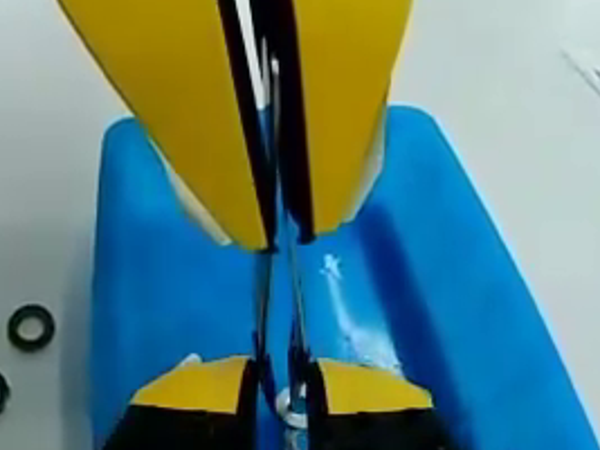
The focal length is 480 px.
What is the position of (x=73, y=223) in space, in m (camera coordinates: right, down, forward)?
(-0.096, 0.002, 0.186)

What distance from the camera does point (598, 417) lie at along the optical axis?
6.21 inches

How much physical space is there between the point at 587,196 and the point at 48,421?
0.923 feet

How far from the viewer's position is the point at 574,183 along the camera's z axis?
0.803 feet

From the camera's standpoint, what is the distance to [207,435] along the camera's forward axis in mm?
79

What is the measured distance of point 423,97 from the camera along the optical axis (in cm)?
27.5

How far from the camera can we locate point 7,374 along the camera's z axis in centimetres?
14.2

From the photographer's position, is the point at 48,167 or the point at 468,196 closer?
the point at 468,196

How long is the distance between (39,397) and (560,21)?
50.7 centimetres

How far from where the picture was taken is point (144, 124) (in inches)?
2.33

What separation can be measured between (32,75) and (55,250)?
134 millimetres

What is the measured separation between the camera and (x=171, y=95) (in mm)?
58

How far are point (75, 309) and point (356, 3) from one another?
15.3 cm

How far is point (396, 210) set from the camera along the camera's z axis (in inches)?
7.72

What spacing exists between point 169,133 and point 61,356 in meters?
0.128

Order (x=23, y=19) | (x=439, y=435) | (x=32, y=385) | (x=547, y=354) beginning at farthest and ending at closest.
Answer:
(x=23, y=19)
(x=32, y=385)
(x=547, y=354)
(x=439, y=435)

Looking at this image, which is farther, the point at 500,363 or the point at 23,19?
the point at 23,19

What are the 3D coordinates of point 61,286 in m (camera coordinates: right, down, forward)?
(-0.092, 0.027, 0.168)

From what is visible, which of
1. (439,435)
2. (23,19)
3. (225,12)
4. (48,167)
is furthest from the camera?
(23,19)

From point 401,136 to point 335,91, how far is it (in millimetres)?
123

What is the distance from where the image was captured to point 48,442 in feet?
0.430

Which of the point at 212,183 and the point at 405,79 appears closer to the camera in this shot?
the point at 212,183

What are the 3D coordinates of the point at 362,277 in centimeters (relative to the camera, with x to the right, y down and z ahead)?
(2.5, 2.1, 18.8)
